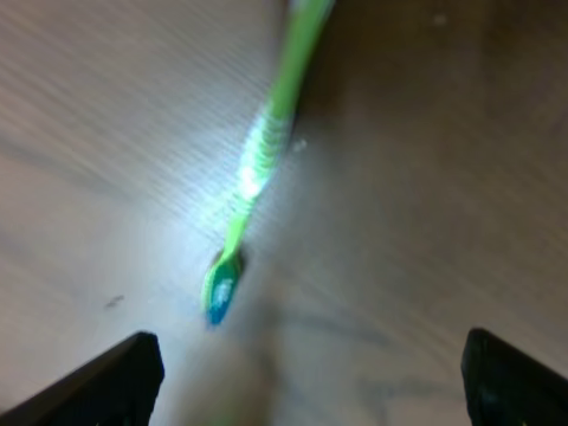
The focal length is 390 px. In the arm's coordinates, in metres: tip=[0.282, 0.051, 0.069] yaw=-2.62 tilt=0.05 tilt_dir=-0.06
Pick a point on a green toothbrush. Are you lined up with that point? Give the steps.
Green toothbrush: pixel (271, 126)
Where the gripper would land: (308, 215)
Offset right in the image ≈ -0.015 m
Offset up in the image ≈ 0.041 m
Image right, in the arm's axes = (cos(yaw), sin(yaw)) = (cos(-2.62), sin(-2.62)) = (-0.867, -0.498)
Image up, in the arm's axes = (-sin(yaw), cos(yaw)) = (0.498, -0.867)
Move = offset right · image right + offset up · image up = -0.015 · (-0.867, -0.498) + 0.041 · (0.498, -0.867) = (0.033, -0.028) m
New position = tip + move = (0.282, 0.051) + (0.033, -0.028) = (0.315, 0.023) m
Length of the move = √(0.033² + (-0.028)²) = 0.043 m
Lined up (within 0.02 m)? 0.043 ≥ 0.02, so no
